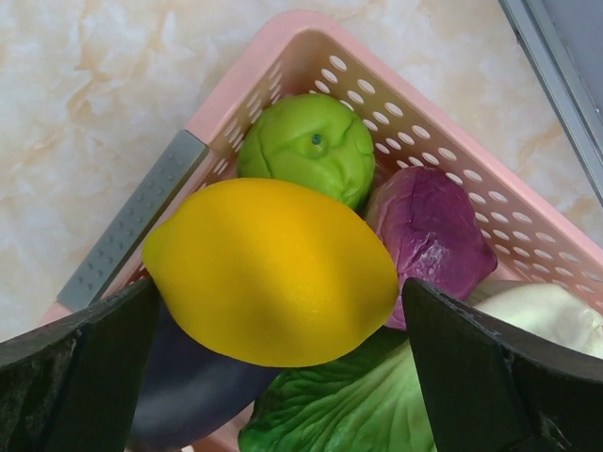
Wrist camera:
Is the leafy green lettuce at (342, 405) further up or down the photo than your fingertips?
down
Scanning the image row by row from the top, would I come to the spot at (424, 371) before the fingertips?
no
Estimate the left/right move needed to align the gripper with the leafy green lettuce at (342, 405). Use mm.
right 26
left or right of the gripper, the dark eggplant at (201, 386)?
left
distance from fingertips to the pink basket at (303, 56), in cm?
9.2
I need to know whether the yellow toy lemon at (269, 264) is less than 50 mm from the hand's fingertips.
yes
